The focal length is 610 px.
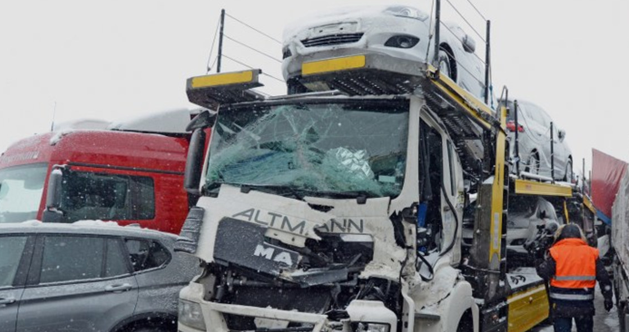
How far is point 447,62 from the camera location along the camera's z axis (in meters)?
6.93

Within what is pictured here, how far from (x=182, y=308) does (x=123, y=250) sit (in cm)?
119

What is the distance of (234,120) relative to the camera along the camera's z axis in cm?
539

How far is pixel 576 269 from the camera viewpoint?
19.5 feet

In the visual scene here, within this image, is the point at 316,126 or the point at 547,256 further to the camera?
the point at 547,256

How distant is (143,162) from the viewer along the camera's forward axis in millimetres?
8312

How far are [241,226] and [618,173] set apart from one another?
13189 millimetres

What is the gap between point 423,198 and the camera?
472cm

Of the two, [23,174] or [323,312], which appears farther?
[23,174]

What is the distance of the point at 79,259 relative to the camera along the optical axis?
5.24 metres

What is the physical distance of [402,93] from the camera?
15.6 ft

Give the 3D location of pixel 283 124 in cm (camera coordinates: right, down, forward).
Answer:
(-26, -34, 510)

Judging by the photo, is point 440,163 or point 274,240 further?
point 440,163

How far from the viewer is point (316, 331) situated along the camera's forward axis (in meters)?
3.90

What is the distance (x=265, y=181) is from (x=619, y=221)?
7.52 m

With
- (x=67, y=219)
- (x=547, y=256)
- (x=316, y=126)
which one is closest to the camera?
(x=316, y=126)

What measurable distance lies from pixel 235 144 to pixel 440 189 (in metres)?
1.79

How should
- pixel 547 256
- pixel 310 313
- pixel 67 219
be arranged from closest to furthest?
pixel 310 313, pixel 547 256, pixel 67 219

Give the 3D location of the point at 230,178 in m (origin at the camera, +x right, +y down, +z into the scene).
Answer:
(-0.69, 0.11, 5.02)

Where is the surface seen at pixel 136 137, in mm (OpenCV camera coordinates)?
(-2478, -391, 8452)

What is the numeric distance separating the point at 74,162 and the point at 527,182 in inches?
231

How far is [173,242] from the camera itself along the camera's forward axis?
5843 millimetres

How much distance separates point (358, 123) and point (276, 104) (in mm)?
824
